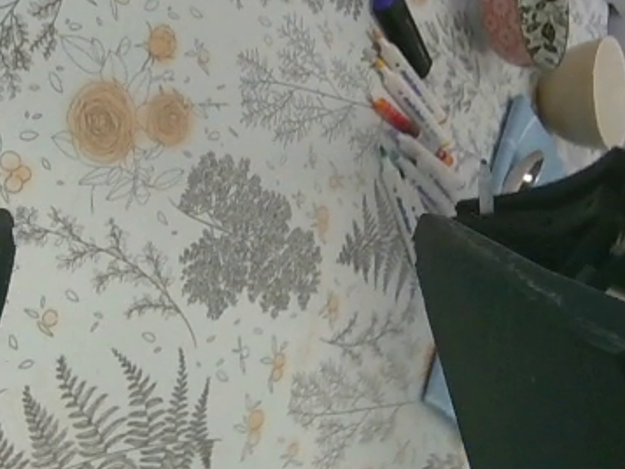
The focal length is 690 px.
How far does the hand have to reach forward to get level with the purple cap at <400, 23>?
Around 301 millimetres to go.
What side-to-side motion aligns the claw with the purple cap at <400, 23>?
It comes to 130 millimetres right.
